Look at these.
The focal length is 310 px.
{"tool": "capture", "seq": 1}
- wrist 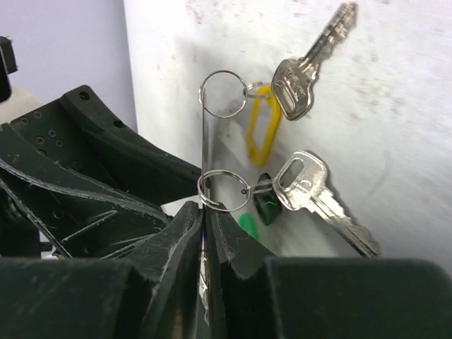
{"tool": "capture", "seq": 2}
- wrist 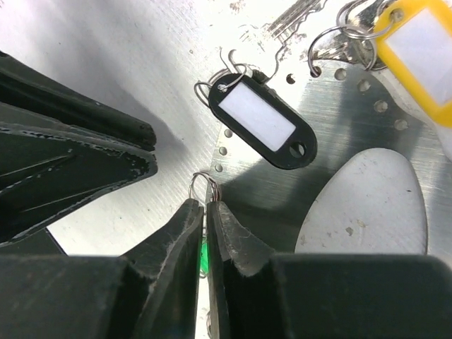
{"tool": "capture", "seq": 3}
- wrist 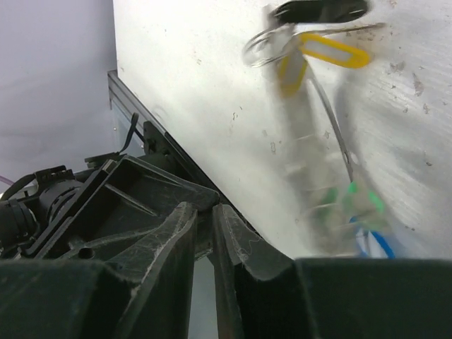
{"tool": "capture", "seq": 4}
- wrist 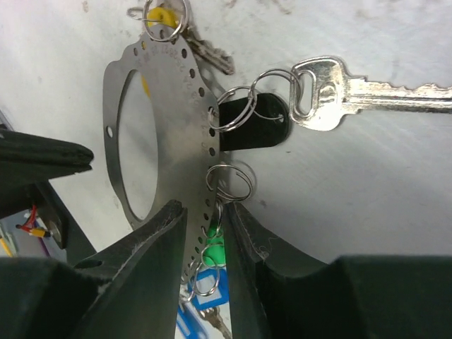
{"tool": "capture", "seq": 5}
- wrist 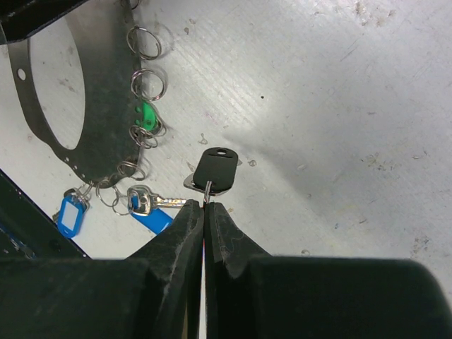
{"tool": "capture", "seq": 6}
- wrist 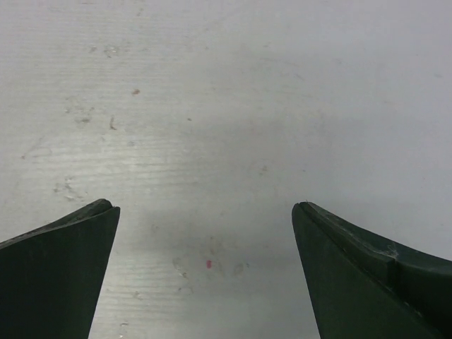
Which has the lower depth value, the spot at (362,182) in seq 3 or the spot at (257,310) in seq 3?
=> the spot at (257,310) in seq 3
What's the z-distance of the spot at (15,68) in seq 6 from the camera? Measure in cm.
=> 21.2 centimetres
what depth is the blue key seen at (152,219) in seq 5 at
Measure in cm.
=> 24.9 centimetres
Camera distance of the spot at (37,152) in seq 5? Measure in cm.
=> 26.0 centimetres
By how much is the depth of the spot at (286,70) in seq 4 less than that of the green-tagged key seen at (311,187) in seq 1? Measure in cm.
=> 2.2 centimetres
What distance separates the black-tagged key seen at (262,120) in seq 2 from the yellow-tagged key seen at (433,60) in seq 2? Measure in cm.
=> 6.1 centimetres
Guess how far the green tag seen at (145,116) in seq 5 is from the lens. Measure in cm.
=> 21.8 centimetres
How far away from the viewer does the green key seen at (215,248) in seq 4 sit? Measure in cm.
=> 17.2 centimetres
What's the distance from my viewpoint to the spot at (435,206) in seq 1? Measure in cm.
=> 9.0 centimetres
